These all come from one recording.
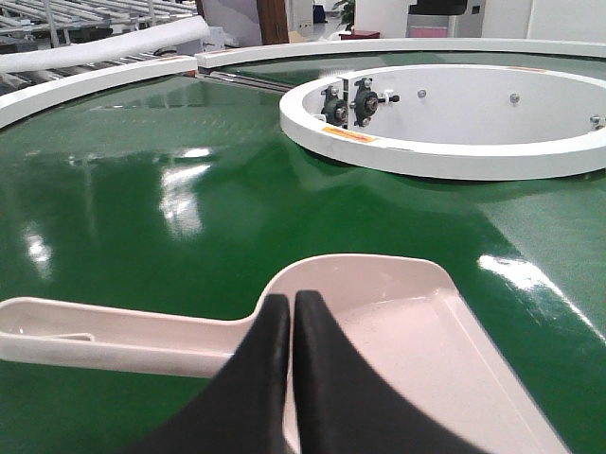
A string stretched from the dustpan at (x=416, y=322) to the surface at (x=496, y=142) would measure 860 millimetres.
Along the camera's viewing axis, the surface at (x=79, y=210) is 538 millimetres out.
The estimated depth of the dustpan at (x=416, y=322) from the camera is 338 millimetres.
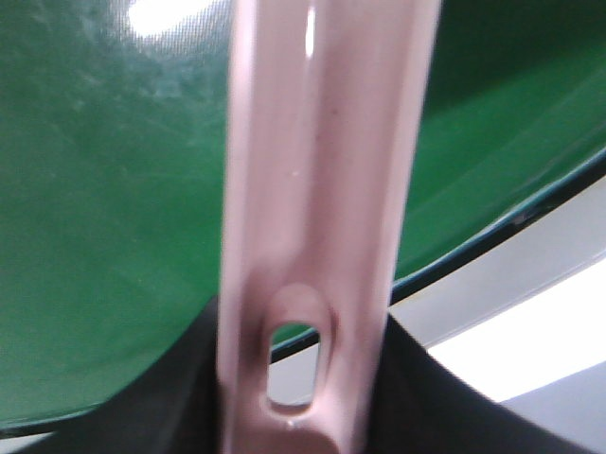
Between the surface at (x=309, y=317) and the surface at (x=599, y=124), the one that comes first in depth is the surface at (x=309, y=317).
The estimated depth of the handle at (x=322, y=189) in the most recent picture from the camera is 88 millimetres.
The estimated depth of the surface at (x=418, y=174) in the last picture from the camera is 189 millimetres.
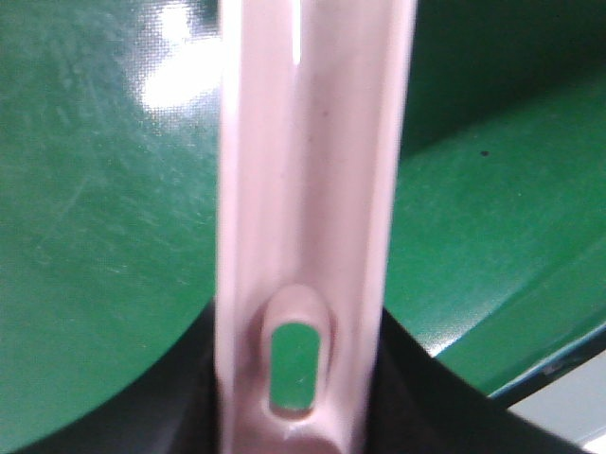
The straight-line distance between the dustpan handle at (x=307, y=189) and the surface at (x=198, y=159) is 76 millimetres.
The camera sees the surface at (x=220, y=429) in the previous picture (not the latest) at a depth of 98 millimetres.
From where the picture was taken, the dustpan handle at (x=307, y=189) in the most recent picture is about 112 millimetres away.
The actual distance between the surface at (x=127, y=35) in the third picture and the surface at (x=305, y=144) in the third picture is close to 81 millimetres.
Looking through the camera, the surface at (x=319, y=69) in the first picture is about 1319 millimetres away.
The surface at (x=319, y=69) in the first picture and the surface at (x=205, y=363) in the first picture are 1183 millimetres apart.
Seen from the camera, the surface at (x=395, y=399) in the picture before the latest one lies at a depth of 79 millimetres.
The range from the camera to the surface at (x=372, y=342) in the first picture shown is 323 millimetres.
